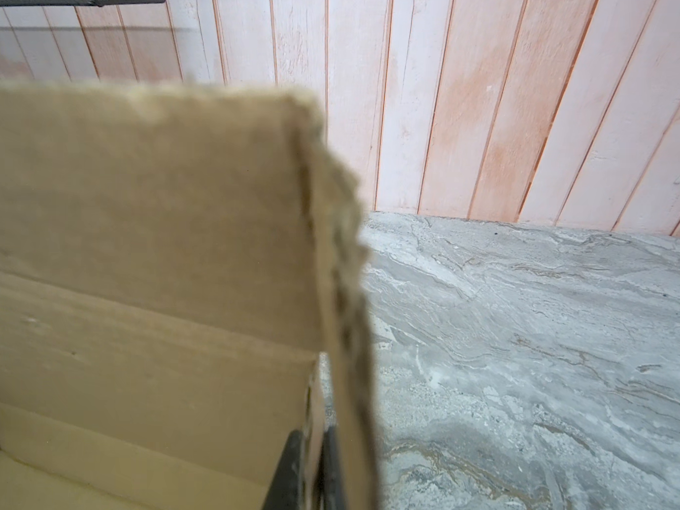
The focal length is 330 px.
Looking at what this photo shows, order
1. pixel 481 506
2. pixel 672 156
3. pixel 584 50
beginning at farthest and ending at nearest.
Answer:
pixel 672 156 → pixel 584 50 → pixel 481 506

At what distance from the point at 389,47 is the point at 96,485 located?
1.565 feet

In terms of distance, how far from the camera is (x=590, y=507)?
0.235 meters

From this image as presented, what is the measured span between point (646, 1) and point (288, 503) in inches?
20.28

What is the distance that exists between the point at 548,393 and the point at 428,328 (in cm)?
10.8

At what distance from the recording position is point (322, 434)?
0.085 meters

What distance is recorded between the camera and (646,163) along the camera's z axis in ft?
1.439

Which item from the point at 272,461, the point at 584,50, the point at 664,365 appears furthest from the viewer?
the point at 584,50

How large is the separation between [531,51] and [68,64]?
2.063 ft

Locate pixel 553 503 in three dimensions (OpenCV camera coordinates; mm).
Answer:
(142, 157, 235)

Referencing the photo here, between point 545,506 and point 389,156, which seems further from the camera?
point 389,156

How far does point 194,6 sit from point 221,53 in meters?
0.057

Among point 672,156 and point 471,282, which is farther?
point 672,156

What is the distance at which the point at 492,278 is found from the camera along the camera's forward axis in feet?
1.330

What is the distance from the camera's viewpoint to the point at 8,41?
459 mm

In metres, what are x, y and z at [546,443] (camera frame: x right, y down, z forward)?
(0.156, 0.134, 0.265)

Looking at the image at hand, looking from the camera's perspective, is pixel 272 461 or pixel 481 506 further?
pixel 481 506

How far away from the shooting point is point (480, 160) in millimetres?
463

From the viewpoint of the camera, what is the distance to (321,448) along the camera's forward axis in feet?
0.269

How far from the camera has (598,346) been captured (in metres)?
0.335

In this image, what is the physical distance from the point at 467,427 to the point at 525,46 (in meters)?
0.382

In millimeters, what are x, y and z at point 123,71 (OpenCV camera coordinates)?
(-318, -252, 463)

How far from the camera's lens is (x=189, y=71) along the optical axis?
1.480 ft
